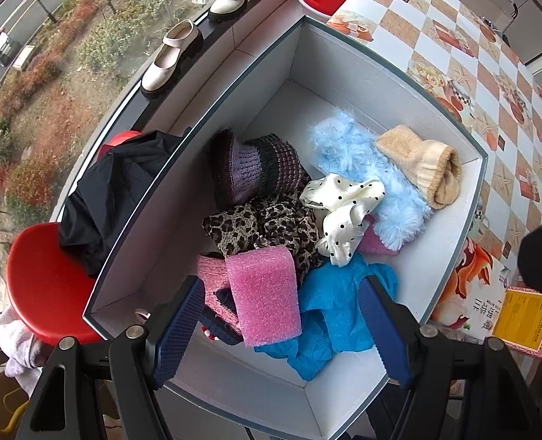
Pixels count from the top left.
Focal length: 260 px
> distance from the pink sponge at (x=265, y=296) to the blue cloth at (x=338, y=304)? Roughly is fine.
0.05 m
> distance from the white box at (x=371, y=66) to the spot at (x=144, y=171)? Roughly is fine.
0.37 m
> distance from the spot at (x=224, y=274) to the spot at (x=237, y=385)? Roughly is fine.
0.10 m
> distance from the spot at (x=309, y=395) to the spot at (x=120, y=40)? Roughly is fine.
2.28 m
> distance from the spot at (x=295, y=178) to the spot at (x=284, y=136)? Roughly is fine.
0.07 m
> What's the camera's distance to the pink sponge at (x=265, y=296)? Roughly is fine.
0.16 m
